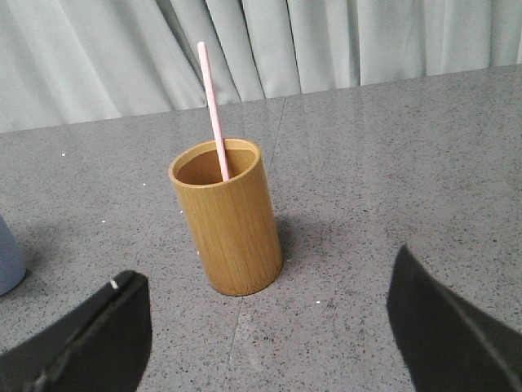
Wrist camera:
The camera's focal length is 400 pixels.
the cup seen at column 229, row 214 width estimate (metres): 0.075
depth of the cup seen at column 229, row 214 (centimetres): 33.0
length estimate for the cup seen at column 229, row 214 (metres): 0.150
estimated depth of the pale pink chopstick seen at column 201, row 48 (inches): 14.2
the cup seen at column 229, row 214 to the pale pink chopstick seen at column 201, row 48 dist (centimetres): 15.2
